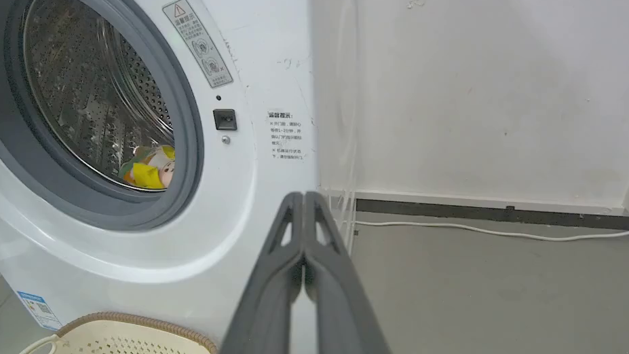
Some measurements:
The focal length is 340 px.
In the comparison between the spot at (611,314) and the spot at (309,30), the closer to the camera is the spot at (309,30).
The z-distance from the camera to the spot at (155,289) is 481mm.
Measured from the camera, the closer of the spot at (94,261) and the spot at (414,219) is the spot at (94,261).
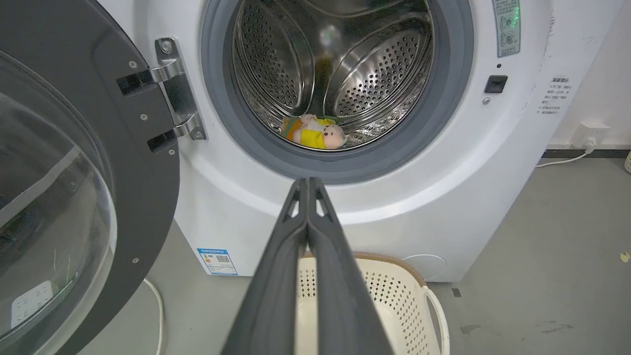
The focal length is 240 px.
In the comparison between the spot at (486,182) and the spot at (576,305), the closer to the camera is the spot at (486,182).
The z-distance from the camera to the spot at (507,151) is 347mm.
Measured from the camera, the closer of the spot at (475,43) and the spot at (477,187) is the spot at (475,43).
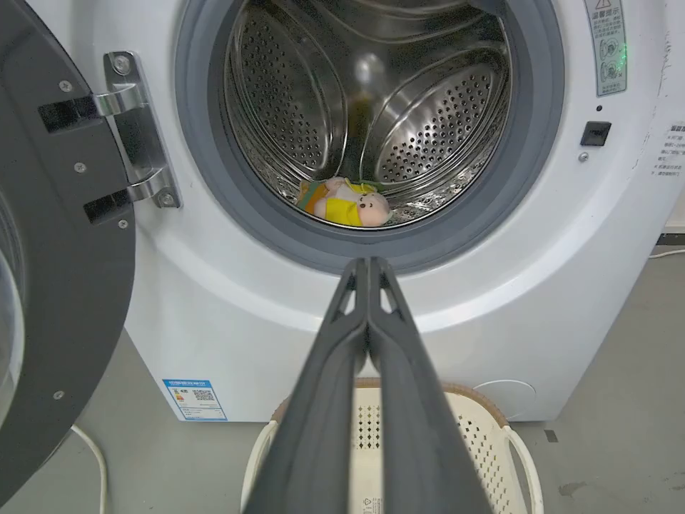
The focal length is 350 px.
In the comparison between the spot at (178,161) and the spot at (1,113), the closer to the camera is the spot at (1,113).
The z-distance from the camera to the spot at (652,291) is 794mm.
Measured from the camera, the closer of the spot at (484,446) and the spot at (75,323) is the spot at (75,323).
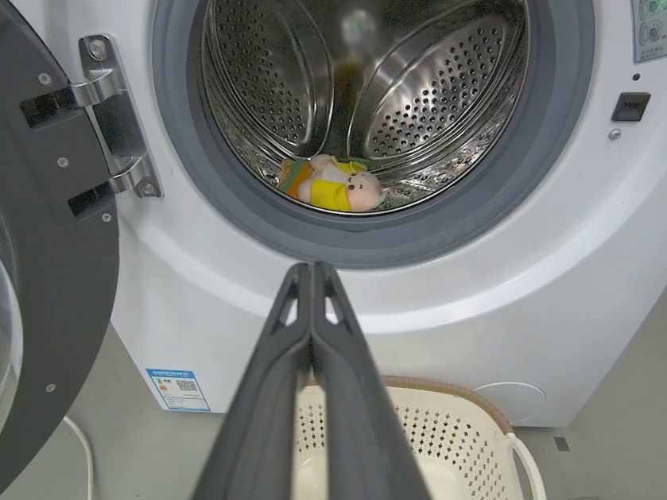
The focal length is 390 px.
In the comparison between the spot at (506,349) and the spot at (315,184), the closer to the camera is the spot at (506,349).
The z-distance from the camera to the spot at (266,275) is 453mm.
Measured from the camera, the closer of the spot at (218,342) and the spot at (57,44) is the spot at (57,44).
